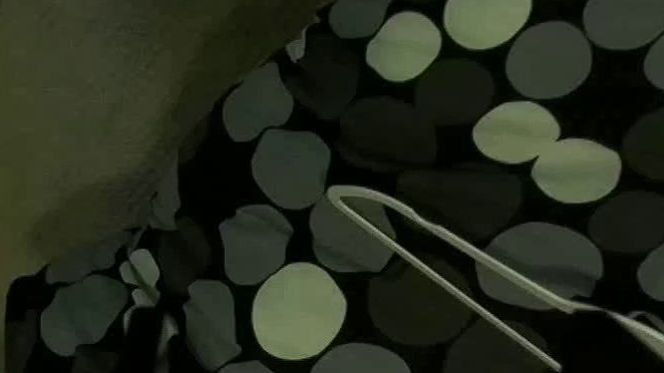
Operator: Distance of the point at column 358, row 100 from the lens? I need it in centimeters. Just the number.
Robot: 58.5
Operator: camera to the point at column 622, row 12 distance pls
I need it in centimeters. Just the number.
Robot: 52.6
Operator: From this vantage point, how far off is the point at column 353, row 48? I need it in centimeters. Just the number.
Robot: 58.7
